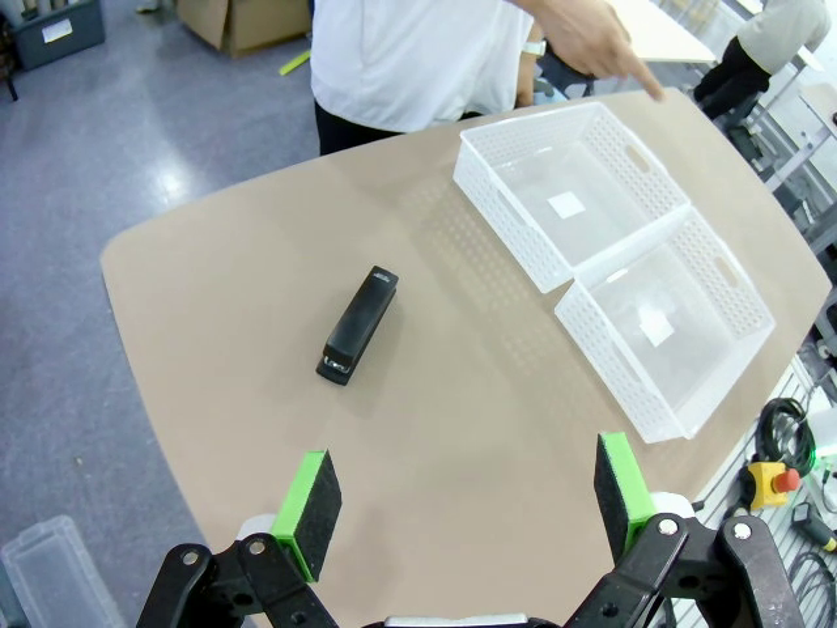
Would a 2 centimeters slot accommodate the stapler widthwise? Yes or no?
no

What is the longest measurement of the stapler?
~11.9 centimeters

